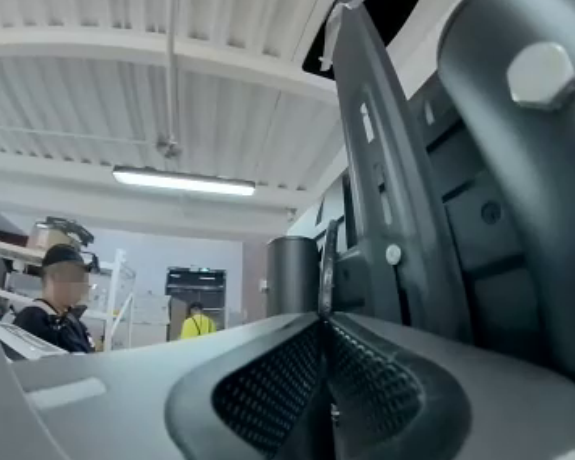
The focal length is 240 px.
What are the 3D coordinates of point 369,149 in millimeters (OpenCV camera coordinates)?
(55, -55, 154)

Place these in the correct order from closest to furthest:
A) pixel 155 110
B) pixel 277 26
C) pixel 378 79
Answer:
pixel 378 79 < pixel 277 26 < pixel 155 110

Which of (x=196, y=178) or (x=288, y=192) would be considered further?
(x=288, y=192)

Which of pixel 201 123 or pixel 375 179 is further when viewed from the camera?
pixel 201 123

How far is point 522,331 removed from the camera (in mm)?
60

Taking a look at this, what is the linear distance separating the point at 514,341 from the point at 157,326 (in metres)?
3.743

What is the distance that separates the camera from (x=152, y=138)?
6.188 feet

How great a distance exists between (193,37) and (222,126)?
2.414ft

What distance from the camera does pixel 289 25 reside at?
3.464 feet

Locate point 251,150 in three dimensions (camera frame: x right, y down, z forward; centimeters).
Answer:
(-33.1, -68.8, 208.2)

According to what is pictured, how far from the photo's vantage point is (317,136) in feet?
6.251

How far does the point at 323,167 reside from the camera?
231.2cm

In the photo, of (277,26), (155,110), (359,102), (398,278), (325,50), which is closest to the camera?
(398,278)

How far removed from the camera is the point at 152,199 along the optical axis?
2.664m

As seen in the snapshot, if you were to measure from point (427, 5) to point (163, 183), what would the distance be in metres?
2.092

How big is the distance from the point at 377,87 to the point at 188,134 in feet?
6.739

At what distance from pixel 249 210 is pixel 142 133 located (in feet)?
4.786

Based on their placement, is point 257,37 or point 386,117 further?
point 257,37

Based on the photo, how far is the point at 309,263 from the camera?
199 millimetres

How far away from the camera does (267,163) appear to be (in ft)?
7.401

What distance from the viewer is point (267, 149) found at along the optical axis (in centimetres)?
206.8

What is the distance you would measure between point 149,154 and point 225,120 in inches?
34.38

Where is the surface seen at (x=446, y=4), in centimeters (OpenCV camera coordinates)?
(79.8, -117.8, 78.0)
